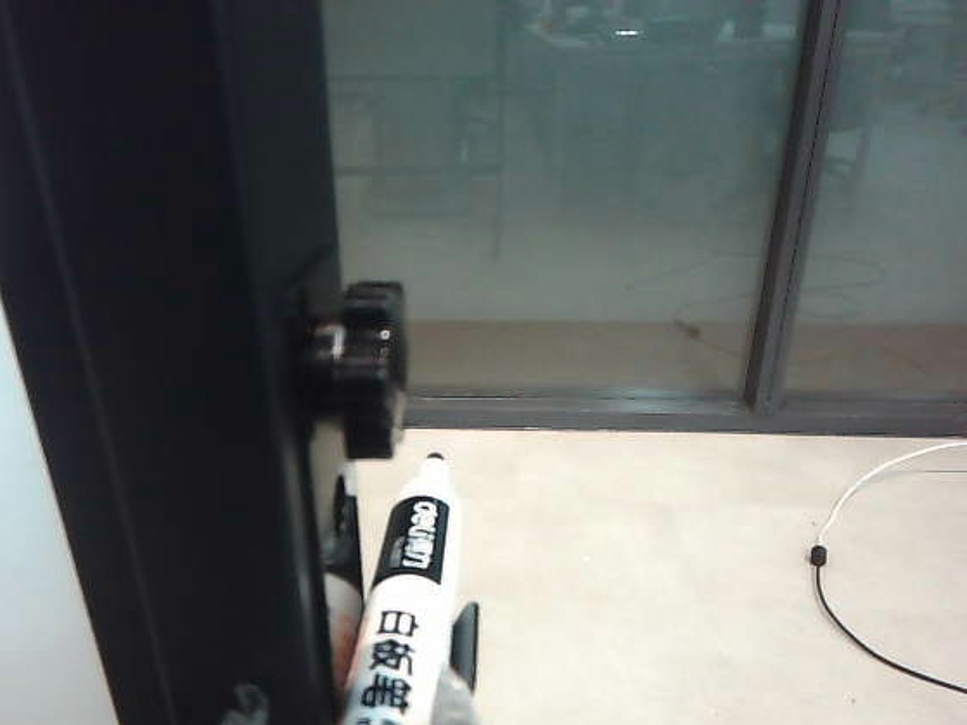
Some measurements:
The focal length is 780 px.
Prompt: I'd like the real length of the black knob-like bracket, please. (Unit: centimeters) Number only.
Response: 2.1

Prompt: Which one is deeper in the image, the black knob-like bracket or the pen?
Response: pen

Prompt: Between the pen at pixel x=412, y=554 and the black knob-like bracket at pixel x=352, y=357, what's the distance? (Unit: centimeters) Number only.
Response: 5.6

